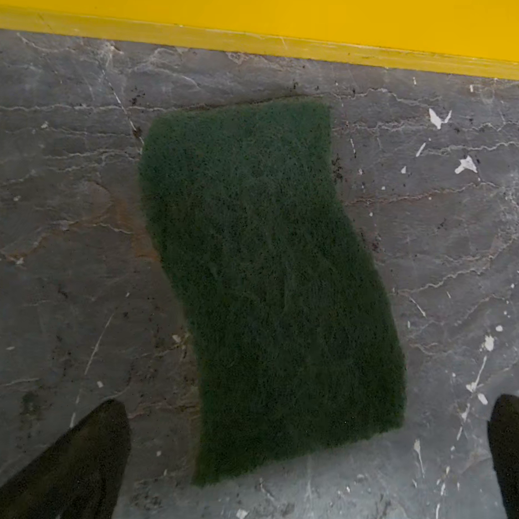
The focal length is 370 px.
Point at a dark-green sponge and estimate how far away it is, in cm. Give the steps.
Position in the image: (268, 264)
Edge pixels: (180, 299), (373, 264)
Size in the image = sqrt((373 - 180)^2 + (299 - 264)^2) = 196 px
True size: about 6.3 cm
Distance = focal length * true size / size in the image = 370 * 6.3 / 196 = 11.9 cm
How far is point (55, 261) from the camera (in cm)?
13.2
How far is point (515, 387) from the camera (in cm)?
15.1
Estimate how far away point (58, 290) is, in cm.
13.0
